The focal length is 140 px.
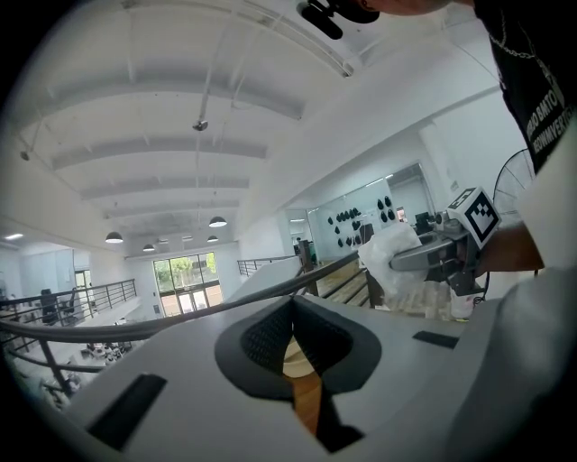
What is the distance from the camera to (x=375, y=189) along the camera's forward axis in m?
2.906

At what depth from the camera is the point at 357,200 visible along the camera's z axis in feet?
10.932

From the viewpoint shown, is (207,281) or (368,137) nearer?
(368,137)

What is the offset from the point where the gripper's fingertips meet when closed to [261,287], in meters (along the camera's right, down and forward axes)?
(-0.416, 0.787, 1.781)

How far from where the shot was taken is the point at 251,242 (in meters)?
5.168

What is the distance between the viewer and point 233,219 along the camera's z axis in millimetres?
6199

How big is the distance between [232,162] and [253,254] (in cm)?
335.3

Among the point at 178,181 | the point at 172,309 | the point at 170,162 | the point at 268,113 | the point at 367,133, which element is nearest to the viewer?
the point at 367,133

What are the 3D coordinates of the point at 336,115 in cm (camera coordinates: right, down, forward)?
(69.2, -165.4, 156.8)

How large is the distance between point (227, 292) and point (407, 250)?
763.4 centimetres

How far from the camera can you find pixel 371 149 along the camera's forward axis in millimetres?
1375

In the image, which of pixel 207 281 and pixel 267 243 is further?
pixel 207 281

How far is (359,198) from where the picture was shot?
3284 millimetres

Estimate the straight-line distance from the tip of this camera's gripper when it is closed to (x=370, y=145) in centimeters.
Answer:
187.4

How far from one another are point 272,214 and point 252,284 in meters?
2.166

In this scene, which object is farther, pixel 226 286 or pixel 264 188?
pixel 226 286

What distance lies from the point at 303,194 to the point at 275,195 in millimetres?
794

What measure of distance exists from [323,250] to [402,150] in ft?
11.300

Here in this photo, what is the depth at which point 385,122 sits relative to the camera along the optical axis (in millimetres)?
1102

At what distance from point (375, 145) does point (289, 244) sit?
2.893m

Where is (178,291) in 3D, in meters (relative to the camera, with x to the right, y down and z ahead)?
(-5.402, 3.039, 5.296)

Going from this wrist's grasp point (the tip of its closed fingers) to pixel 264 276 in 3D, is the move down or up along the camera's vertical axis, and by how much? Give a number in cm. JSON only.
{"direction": "down", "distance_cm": 65.3}

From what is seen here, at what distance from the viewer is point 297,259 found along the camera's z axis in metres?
2.528

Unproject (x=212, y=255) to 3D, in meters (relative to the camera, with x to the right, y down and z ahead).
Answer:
(-3.847, 1.289, 6.276)

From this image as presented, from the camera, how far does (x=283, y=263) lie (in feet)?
7.577

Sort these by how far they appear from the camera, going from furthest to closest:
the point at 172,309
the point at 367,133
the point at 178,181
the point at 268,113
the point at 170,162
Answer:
1. the point at 172,309
2. the point at 178,181
3. the point at 170,162
4. the point at 268,113
5. the point at 367,133

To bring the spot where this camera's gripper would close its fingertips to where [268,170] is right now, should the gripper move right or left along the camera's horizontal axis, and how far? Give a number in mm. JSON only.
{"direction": "left", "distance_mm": 525}
